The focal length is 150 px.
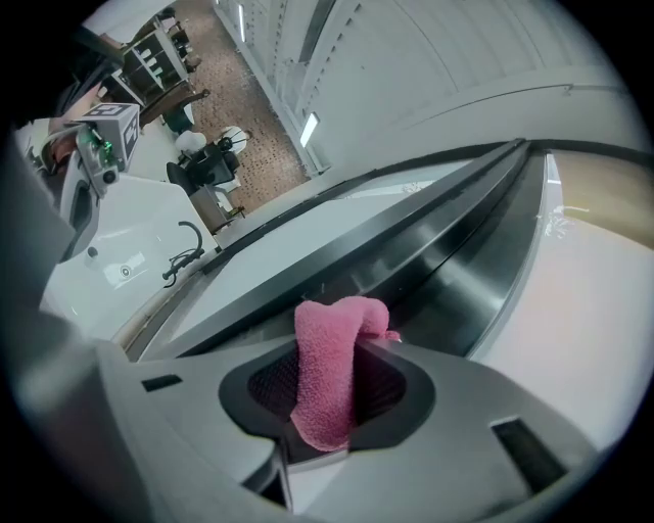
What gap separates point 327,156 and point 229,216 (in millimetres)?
2312

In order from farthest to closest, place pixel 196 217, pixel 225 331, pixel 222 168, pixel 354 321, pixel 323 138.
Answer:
1. pixel 323 138
2. pixel 222 168
3. pixel 196 217
4. pixel 225 331
5. pixel 354 321

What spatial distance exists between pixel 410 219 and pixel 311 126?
2.85m

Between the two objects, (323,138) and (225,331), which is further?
(323,138)

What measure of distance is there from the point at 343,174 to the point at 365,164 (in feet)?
2.23

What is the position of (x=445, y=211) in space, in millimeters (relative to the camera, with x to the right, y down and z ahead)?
(156, -59, 172)

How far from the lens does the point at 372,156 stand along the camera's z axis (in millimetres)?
1749

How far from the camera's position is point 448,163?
84.5 centimetres

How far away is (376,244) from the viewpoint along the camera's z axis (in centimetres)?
17.3

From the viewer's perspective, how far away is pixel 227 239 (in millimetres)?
2308

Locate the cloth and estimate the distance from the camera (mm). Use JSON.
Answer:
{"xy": [330, 378], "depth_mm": 74}

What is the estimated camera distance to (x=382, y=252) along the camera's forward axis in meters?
0.17

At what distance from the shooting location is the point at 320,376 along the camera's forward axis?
7.4 cm

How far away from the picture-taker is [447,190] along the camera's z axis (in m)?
0.19

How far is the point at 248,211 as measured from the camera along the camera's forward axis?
337.7 cm

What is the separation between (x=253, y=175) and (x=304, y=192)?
68.38 inches

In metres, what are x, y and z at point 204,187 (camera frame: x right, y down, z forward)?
(-1.270, -0.720, 1.283)

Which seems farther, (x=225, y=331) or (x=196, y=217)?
(x=196, y=217)
